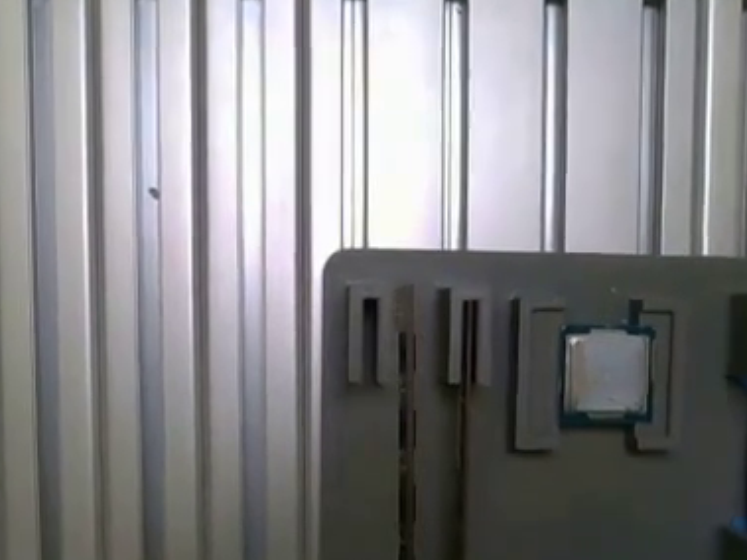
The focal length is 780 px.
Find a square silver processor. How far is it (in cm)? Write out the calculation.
Location: (606, 361)
Endpoints: (606, 330), (606, 417)
Apparent span = 417 − 330 = 87 px
True span ≈ 3.2 cm
Distance from the camera = focal length × true span / apparent span = 780 × 3.2 / 87 = 28.7 cm
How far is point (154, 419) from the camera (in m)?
0.302
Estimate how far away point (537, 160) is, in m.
0.303
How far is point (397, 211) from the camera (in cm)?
30.1
